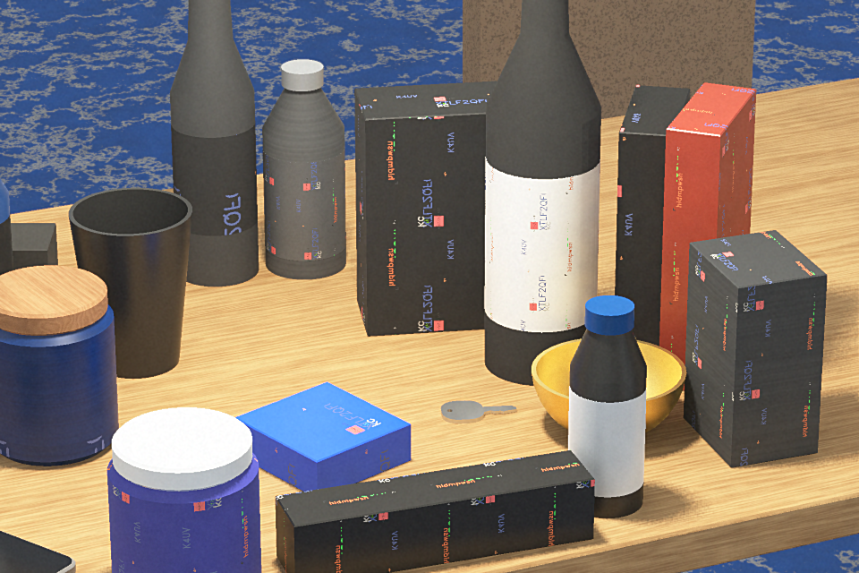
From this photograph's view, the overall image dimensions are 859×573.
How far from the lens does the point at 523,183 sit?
82.57 inches

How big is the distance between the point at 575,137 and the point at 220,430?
35.1cm

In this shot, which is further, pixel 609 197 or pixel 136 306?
pixel 609 197

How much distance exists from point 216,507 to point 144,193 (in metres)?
0.392

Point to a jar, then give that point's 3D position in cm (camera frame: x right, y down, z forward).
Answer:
(55, 366), at (-23.5, 5.0, 201.6)

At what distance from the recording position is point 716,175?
81.80 inches

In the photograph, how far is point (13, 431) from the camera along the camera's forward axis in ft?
6.688

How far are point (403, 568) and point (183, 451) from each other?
0.530ft

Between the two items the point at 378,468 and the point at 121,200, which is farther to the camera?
the point at 121,200

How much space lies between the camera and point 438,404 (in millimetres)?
2131

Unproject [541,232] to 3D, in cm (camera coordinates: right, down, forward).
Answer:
(7.4, -3.6, 210.9)

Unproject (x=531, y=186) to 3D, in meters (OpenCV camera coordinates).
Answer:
(0.067, -0.065, 2.097)

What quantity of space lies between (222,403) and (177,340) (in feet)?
0.221

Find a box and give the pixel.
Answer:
(437, 517)

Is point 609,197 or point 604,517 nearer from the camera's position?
point 604,517

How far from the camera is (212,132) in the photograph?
225.5cm

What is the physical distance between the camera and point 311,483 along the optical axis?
6.588ft

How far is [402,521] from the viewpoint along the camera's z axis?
1.912 metres

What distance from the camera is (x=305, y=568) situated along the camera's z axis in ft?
6.244
